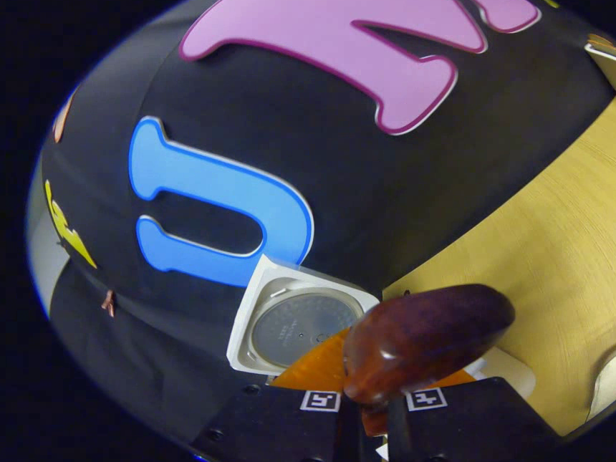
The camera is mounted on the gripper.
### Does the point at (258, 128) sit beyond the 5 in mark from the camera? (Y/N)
Y.

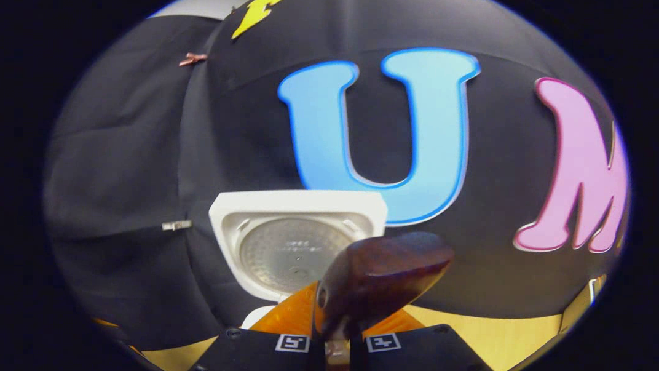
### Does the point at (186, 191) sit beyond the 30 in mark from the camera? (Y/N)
N.

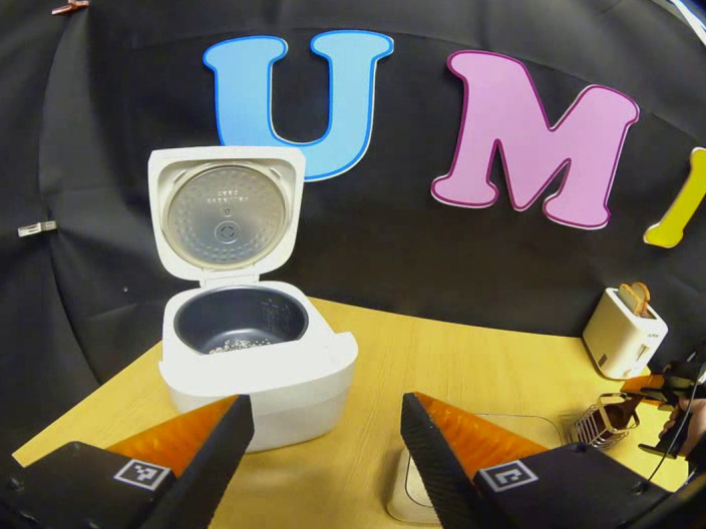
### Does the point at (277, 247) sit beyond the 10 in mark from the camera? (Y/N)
Y.

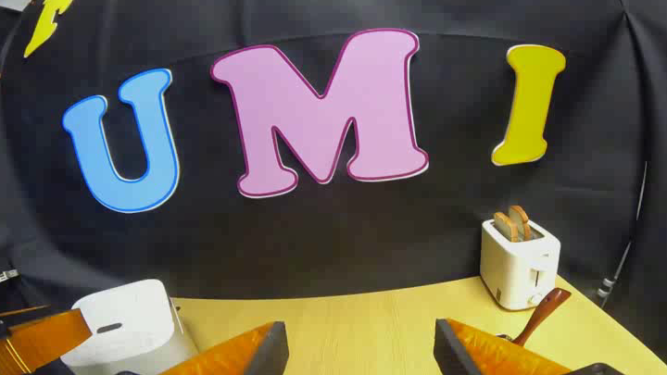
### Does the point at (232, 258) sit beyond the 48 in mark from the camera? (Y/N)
N.

